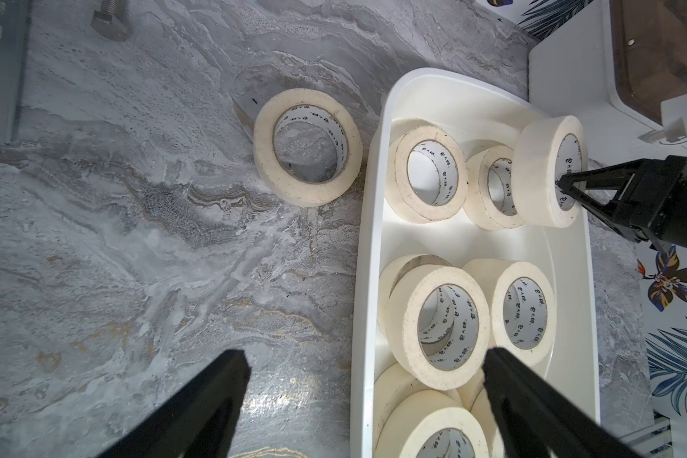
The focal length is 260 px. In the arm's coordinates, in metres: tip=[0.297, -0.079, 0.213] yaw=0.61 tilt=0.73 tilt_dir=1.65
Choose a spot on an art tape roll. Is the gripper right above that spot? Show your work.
Art tape roll: at (536, 173)
Going straight down, the gripper lands at: (288, 297)
Offset right in the picture ≈ 0.256 m
Offset up in the picture ≈ 0.127 m
Picture right, in the arm's axes = (cos(yaw), sin(yaw)) = (cos(0.61), sin(0.61)) = (0.820, 0.573)
Picture up, in the arm's axes = (-sin(yaw), cos(yaw)) = (-0.573, 0.820)
Move = offset right · picture right + offset up · picture up = 0.256 · (0.820, 0.573) + 0.127 · (-0.573, 0.820) = (0.137, 0.251) m
Goal = tip + move = (0.297, -0.079) + (0.137, 0.251) = (0.434, 0.172) m
Length of the move = √(0.137² + 0.251²) = 0.286 m
Lined up (within 0.02 m)? 0.286 ≥ 0.02, so no
